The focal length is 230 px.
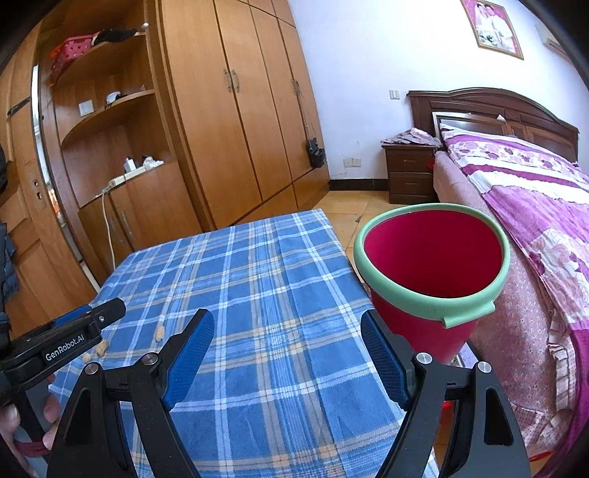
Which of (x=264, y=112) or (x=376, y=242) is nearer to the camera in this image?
(x=376, y=242)

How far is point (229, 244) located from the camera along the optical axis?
0.471m

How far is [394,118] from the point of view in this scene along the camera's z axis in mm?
1655

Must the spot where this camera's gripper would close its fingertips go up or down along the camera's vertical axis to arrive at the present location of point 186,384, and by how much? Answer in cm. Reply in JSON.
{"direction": "down", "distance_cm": 1.9}

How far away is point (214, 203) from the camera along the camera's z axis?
3.337ft

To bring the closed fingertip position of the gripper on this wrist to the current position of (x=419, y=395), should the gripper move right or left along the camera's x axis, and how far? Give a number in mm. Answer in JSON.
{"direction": "right", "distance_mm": 40}

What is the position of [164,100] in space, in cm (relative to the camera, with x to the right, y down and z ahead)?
(-55.1, -66.8, 72.2)

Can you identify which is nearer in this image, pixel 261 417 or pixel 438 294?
pixel 261 417

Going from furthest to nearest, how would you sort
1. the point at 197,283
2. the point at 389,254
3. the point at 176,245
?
the point at 176,245 → the point at 389,254 → the point at 197,283

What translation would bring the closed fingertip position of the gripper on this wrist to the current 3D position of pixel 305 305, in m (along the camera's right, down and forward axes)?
(0.018, 0.030, 0.148)

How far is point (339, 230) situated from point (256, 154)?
2.557 ft

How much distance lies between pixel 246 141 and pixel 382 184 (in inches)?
57.98

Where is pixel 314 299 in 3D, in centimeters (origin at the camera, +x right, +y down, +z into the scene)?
(3.2, 6.0, 28.2)

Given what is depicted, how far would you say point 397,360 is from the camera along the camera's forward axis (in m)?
0.072

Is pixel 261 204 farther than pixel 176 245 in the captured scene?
Yes

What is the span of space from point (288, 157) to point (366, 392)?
160.8 centimetres

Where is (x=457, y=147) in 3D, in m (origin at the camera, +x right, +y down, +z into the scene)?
(1.225, -0.761, 1.196)

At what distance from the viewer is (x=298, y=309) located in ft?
0.893

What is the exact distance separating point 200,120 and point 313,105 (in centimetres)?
139.7

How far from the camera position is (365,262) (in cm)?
27.9

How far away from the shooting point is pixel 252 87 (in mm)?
1103

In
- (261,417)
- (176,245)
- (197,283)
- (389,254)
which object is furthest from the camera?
(176,245)

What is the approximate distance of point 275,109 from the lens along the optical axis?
4.400 feet

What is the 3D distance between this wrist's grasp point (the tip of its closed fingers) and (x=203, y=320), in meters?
0.050

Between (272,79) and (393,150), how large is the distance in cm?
106.8

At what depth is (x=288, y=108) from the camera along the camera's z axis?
4.830 ft

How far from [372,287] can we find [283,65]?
6.078 ft
